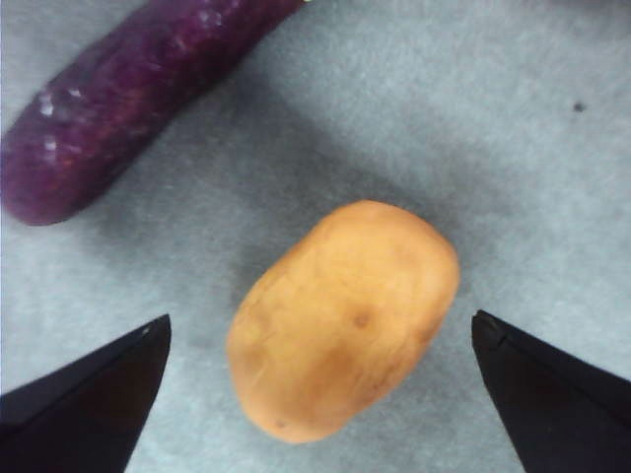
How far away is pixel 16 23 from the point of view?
209 millimetres

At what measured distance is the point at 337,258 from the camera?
134 mm

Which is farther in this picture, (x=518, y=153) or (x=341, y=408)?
(x=518, y=153)

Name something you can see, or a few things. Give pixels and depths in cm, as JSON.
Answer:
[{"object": "potato", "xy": [345, 317], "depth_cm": 13.2}]

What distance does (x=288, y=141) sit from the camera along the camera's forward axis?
0.19 m

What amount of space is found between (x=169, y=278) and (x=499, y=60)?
6.49 inches

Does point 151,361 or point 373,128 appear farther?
point 373,128

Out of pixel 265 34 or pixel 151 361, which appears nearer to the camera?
pixel 151 361

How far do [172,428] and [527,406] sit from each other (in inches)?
6.79

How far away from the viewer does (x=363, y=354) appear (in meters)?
0.13

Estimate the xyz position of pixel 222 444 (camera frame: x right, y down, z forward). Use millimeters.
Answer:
(-47, 98, 212)

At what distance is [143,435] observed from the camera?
0.22 meters

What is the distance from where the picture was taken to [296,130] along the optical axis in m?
0.18

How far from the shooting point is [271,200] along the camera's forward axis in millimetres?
191

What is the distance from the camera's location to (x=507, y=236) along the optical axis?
172 mm

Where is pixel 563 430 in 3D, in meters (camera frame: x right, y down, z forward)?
(0.050, 0.040, 0.093)

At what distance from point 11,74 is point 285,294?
18.3 centimetres

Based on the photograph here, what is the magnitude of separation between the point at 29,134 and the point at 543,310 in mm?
206
